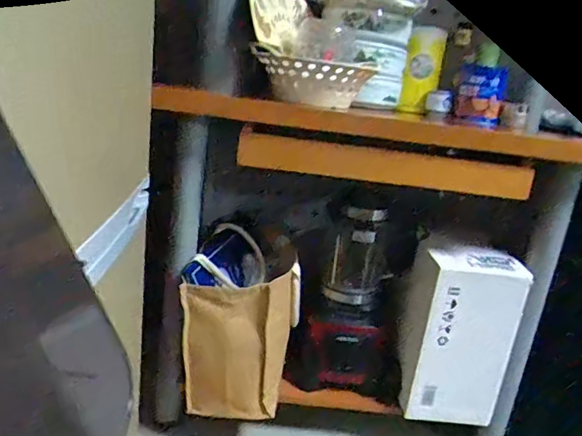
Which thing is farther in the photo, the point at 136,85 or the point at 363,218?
the point at 363,218

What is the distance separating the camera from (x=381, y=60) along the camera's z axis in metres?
1.112

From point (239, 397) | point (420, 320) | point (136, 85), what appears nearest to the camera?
point (136, 85)

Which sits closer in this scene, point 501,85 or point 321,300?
point 501,85

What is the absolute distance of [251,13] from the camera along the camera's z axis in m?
0.912

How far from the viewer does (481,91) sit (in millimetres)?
1138

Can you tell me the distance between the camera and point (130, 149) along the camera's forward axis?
75.8 centimetres

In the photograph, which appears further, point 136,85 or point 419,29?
point 419,29

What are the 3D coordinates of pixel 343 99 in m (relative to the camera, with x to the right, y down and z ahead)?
(0.099, -0.223, 0.952)

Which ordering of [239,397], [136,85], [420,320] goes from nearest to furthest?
[136,85] → [239,397] → [420,320]

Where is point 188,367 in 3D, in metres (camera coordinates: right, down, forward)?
(-0.209, 0.303, 1.031)

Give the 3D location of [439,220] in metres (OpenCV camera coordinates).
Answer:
(0.293, 0.004, 1.003)

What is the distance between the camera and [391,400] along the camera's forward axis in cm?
120.8

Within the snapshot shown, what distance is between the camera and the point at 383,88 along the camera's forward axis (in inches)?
45.62

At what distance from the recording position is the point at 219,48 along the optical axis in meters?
0.995

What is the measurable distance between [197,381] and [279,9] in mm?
764

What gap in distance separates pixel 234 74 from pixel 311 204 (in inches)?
12.75

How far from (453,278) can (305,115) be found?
1.445ft

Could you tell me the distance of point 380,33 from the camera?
3.546ft

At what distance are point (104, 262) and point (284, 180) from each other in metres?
0.635

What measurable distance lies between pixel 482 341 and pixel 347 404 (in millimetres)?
379

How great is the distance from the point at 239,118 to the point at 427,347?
0.645 meters

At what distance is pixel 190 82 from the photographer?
3.488 ft
